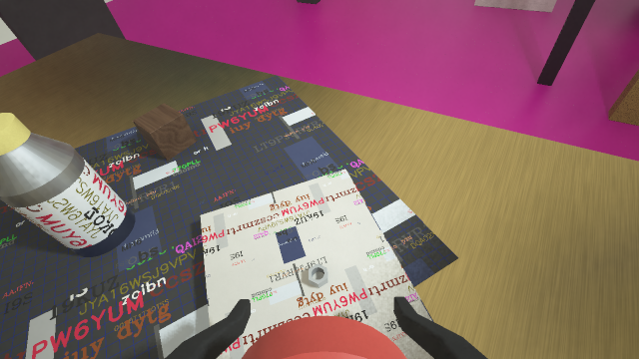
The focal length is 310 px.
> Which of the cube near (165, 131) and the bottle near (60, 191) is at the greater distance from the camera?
The cube
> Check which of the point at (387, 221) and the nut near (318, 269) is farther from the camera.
The point at (387, 221)
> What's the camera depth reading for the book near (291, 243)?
23.2 cm
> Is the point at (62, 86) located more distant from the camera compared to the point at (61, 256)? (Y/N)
Y
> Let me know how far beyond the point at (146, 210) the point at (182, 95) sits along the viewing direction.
14.0 cm
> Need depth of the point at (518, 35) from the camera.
229.4 cm
